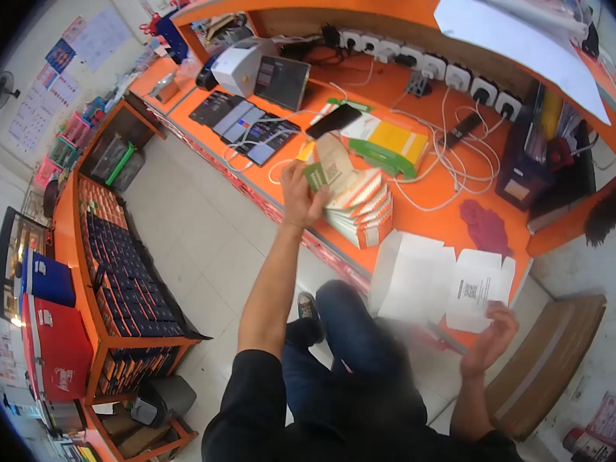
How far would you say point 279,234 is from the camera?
458 mm

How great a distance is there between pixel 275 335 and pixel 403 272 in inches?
11.34

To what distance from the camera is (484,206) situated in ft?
1.443

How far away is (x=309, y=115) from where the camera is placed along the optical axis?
0.650 metres

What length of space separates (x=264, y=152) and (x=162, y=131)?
229.6 centimetres

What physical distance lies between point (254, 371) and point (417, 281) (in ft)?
1.175

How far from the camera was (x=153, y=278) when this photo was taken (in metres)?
1.474

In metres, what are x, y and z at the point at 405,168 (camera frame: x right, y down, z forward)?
(0.230, -0.152, 0.517)

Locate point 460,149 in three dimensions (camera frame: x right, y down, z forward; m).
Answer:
(0.407, -0.225, 0.516)

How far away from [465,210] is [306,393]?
2.005 ft

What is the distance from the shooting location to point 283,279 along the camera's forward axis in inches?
16.27

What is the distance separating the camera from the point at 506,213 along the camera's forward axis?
41.7cm

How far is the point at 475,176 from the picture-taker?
19.00 inches

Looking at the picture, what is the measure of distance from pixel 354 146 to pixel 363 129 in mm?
71

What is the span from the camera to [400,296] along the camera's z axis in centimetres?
44.9

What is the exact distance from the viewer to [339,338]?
585mm

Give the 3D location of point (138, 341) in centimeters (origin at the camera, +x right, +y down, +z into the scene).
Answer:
(-90.3, 56.4, 90.0)

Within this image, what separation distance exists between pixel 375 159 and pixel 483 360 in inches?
18.99
